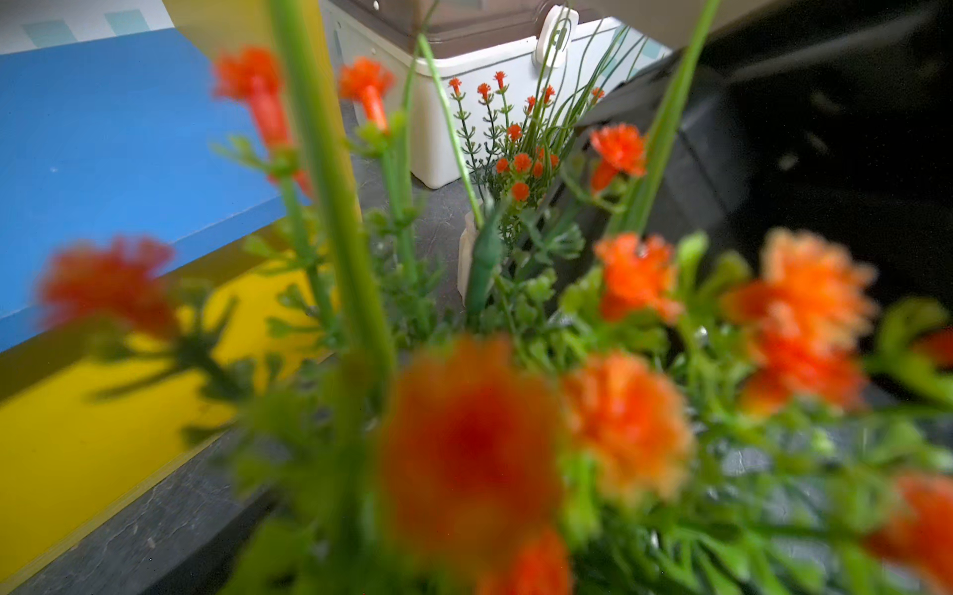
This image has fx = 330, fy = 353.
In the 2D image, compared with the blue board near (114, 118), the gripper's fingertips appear lower.
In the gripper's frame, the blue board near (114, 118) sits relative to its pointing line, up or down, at 84 mm up.
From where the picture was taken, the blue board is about 172 mm away.
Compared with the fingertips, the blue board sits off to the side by 190 mm to the left.
